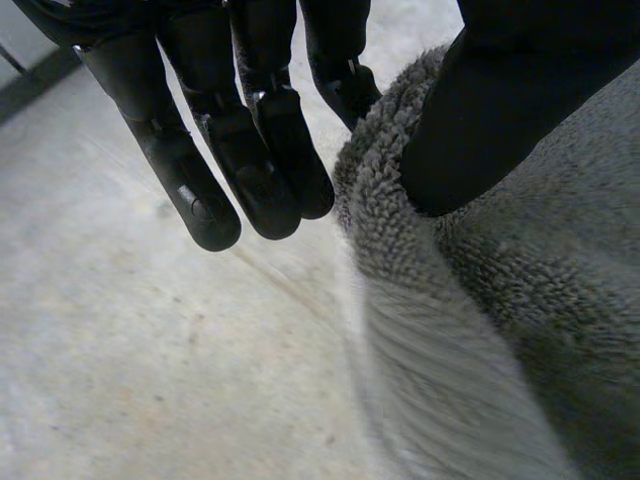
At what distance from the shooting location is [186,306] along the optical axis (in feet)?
2.32

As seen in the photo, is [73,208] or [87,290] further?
[73,208]

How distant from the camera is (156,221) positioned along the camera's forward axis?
32.69 inches

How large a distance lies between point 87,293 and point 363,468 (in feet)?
1.99

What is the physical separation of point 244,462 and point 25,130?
1.12 meters

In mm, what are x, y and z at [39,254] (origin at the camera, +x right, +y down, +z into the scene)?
(-611, 31, 857)

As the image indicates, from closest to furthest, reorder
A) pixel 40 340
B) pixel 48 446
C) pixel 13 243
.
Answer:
pixel 48 446 → pixel 40 340 → pixel 13 243

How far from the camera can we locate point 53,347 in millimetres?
725

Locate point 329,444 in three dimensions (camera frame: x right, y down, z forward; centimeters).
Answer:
(1.3, 28.3, 54.5)

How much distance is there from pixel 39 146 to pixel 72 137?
0.326 ft

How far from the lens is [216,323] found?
0.68 m

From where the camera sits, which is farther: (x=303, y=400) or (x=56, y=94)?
(x=56, y=94)

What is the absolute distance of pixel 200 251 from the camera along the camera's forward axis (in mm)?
761

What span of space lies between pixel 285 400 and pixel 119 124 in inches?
33.60

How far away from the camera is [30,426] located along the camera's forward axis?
2.144 ft

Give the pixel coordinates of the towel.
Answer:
(522, 332)

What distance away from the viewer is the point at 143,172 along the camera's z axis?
921 mm

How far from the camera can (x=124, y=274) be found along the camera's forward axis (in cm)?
77.5
